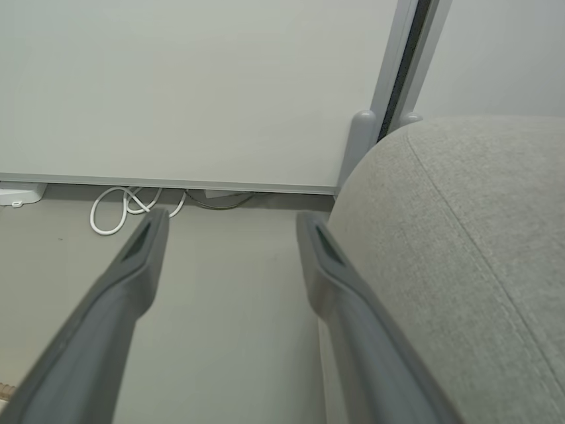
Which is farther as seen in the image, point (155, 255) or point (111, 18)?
point (111, 18)

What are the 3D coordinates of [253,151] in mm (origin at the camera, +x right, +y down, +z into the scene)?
(-56, -115, 614)

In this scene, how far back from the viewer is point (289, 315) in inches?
20.84

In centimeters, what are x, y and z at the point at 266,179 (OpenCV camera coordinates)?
(-3.3, -6.5, 65.8)

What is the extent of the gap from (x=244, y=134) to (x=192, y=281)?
28.0 centimetres

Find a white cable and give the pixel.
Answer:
[124, 208]

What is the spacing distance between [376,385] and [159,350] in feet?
1.536

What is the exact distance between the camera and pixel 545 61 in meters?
0.542

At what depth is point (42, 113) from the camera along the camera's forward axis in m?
0.532

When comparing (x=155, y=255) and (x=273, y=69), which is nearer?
(x=155, y=255)

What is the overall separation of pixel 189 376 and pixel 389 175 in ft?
1.195

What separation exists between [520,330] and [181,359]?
16.36 inches

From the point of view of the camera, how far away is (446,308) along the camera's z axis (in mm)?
179

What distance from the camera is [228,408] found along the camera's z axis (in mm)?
410

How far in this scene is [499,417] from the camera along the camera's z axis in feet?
0.445

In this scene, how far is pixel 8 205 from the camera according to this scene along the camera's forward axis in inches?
25.19

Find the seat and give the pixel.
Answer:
[509, 230]

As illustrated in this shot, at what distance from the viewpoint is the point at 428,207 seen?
0.227 meters

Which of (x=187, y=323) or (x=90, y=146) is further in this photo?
(x=90, y=146)
